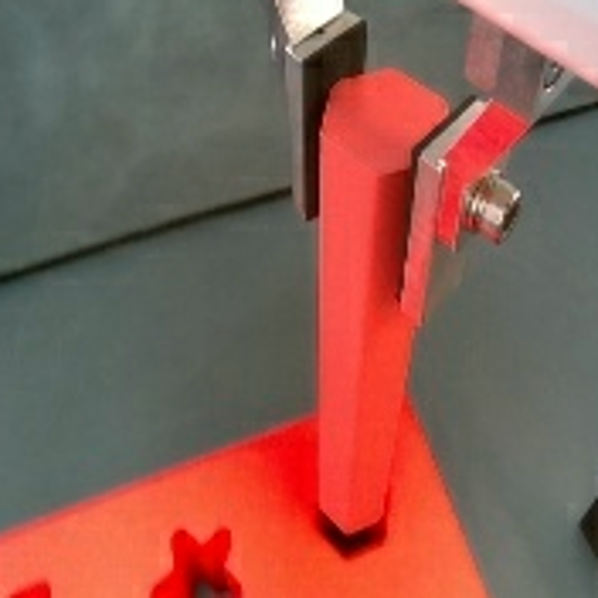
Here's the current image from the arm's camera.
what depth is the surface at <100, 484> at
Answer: 0.304 m
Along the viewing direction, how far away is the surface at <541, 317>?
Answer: 0.353 m
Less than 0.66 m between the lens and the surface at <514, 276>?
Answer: Yes
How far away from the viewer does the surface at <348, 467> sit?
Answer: 0.192 m
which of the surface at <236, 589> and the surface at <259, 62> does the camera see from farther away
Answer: The surface at <259, 62>
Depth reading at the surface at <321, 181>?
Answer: 0.138 m
